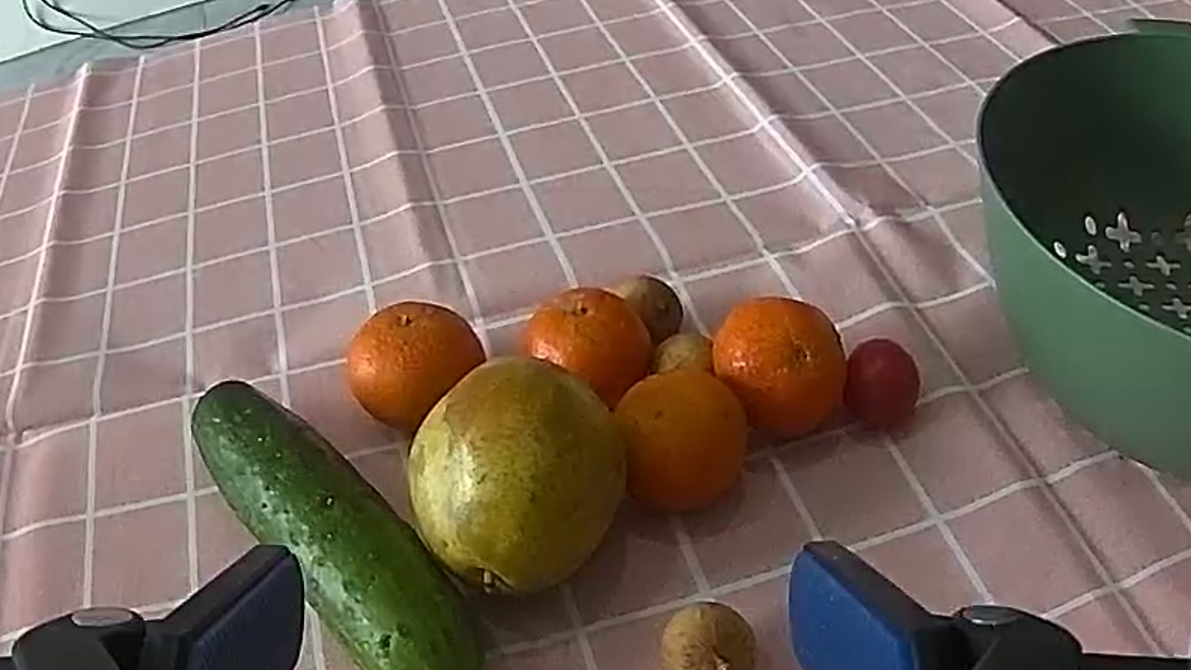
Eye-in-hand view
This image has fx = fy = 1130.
how wide the large yellow-green fruit @ column 518, row 464 is (millimetres)? Roughly is fine. Tell me briefly.
Answer: About 60 mm.
From this vantage point, how far off is the small brown fruit @ column 709, row 648 (millimetres)? Roughly is fine. Tell me briefly.
Answer: The depth is 291 mm.
